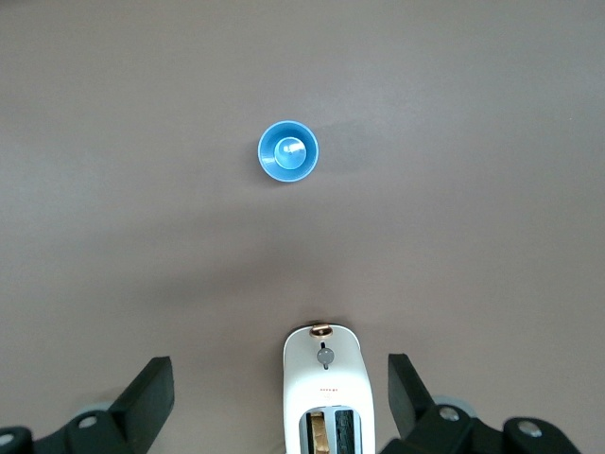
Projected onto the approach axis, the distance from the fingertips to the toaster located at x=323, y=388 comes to thirty-three centimetres.
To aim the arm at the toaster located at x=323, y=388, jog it four centimetres right and twenty-one centimetres down.
